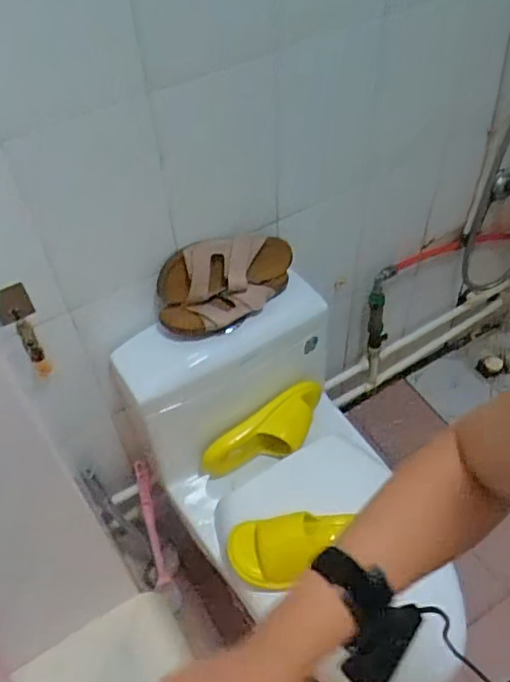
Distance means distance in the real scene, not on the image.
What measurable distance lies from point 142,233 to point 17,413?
362 mm

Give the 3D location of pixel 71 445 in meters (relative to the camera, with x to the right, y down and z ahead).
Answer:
(-0.348, 0.199, 1.121)

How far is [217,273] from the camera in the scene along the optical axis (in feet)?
3.258

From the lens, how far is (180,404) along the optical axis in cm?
101.7

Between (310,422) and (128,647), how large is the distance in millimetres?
518

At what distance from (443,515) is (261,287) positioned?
2.109 ft

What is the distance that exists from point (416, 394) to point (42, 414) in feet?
3.554

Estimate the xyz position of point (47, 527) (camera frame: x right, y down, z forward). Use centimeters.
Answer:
(-36.3, 32.6, 103.2)

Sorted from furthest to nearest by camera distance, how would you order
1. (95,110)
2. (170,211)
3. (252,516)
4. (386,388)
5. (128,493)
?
(386,388) > (128,493) > (252,516) > (170,211) > (95,110)

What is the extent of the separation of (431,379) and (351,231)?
698 millimetres

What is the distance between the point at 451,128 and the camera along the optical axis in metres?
1.159

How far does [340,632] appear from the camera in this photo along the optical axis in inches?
16.29

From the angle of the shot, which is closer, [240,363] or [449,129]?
[240,363]

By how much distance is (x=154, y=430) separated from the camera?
1.036 m

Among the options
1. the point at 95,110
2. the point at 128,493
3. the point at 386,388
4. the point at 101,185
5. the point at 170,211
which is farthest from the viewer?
the point at 386,388

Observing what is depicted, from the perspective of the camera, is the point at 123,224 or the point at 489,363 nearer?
the point at 123,224

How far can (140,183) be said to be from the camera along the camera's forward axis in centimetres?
87.5

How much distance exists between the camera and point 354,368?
4.842 feet

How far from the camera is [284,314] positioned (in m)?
1.076

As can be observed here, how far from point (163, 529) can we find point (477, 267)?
1.015 metres

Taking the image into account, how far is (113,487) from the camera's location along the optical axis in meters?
1.225

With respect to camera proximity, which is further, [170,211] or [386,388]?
[386,388]

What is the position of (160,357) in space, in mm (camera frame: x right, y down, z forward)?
(-159, 27, 1000)
